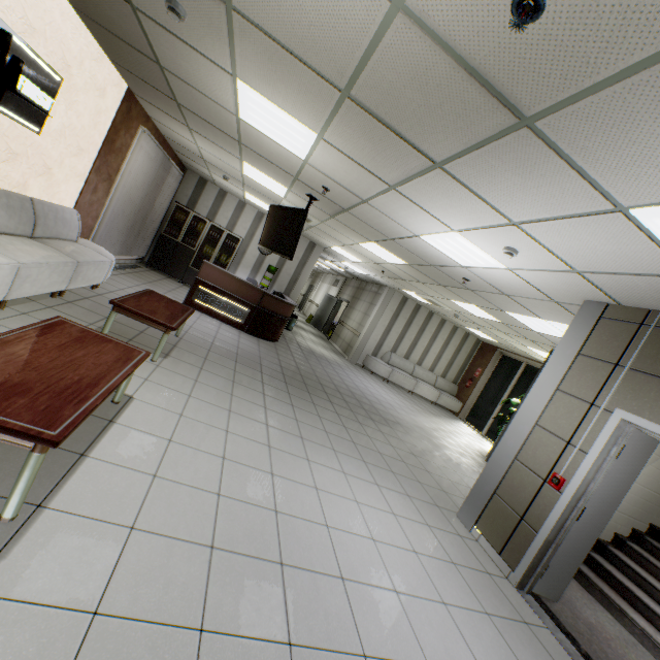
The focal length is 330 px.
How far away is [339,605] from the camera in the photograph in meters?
2.20

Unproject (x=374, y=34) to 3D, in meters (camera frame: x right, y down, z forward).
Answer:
(0.27, -1.79, 2.00)

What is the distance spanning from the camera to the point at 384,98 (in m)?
2.49

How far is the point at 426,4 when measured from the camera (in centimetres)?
165

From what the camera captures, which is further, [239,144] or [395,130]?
[239,144]

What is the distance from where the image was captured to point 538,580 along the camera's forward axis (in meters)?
3.57

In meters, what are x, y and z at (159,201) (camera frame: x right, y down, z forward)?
(-4.68, -3.52, 9.05)

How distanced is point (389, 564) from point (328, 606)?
892 mm

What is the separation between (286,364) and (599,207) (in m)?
6.17

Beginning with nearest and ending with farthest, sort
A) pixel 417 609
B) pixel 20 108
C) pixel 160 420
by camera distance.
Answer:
1. pixel 417 609
2. pixel 160 420
3. pixel 20 108

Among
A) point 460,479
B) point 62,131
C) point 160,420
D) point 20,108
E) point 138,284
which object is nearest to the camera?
point 160,420

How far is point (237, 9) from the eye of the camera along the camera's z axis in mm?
2396

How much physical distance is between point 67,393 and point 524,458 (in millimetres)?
4593

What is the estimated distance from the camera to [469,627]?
2.62 metres

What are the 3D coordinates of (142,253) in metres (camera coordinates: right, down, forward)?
(-5.57, -2.29, 9.82)

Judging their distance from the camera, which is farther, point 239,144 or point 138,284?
point 138,284

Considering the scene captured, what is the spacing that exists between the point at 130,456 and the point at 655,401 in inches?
185

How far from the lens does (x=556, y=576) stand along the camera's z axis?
3586 mm

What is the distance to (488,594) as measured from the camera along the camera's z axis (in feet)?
10.3

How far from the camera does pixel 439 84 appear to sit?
6.84ft

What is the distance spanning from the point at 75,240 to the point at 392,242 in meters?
5.52

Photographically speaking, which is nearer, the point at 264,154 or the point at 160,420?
the point at 160,420

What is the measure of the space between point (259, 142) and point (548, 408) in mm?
5261
